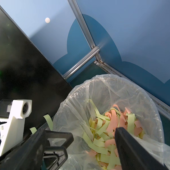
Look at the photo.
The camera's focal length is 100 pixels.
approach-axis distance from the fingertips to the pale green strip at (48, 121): 210 millimetres
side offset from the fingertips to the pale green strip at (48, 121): 120 millimetres left
